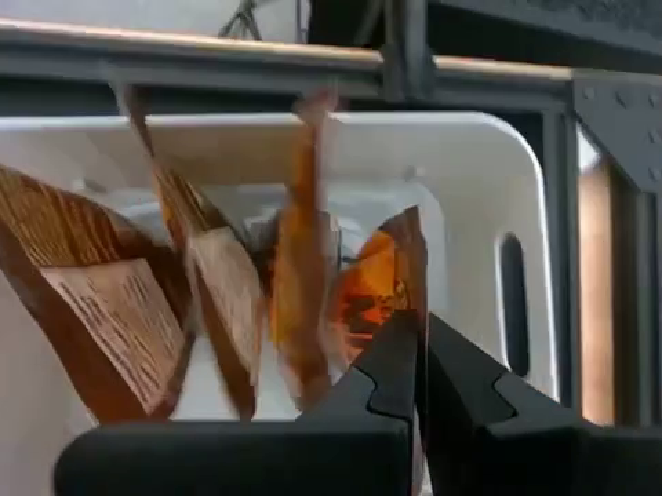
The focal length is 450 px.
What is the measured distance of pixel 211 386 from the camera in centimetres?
21.2

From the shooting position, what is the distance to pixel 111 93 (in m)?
0.22

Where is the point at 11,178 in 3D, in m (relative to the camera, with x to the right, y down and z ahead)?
(-0.074, -0.016, 0.111)

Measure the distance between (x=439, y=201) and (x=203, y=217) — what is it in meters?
0.12

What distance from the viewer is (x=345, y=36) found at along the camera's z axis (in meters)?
0.60

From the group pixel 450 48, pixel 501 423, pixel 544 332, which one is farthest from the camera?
pixel 450 48

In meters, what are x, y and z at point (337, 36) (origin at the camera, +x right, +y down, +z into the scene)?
(0.009, -0.286, 0.605)

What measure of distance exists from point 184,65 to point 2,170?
0.12 metres

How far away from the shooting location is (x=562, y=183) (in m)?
0.22

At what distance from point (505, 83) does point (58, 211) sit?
0.20m

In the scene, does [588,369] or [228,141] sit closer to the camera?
[228,141]

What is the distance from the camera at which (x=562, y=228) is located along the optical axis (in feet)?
0.72

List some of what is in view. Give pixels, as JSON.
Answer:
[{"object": "orange-brown sachet", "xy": [386, 298]}]

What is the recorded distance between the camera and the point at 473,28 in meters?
0.55

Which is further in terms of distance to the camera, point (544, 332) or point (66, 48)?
point (66, 48)

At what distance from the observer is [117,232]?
15.8 centimetres

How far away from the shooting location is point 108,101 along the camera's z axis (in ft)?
0.71

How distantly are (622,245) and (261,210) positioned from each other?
7.76 inches
